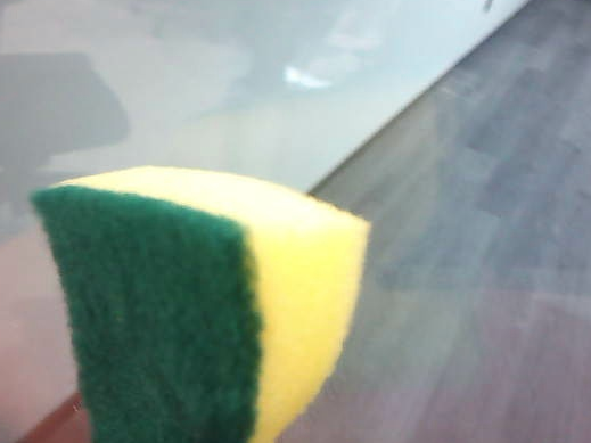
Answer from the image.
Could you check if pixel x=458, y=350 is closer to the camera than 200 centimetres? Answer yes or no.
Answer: Yes
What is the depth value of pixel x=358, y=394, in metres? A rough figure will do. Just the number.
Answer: 1.27
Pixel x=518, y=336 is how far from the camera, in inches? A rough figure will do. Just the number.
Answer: 59
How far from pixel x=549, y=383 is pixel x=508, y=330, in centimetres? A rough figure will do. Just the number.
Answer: 18
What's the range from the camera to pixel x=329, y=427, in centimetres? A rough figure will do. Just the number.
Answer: 119
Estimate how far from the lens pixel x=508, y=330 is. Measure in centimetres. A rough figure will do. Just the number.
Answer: 150
